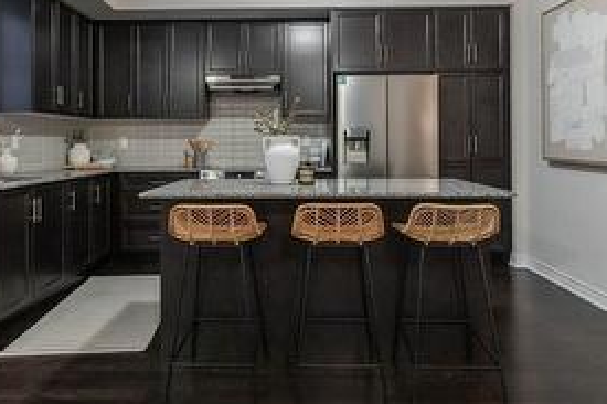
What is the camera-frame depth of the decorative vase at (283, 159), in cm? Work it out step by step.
Edges: (281, 134), (281, 184)
True span across the line of sight ≈ 27.7 cm
Span in the image = 184 − 134 = 50 px
Focal length ≈ 580 px
Distance = focal length × true span ÷ span in the image = 580 × 27.7 ÷ 50 = 321.3 cm
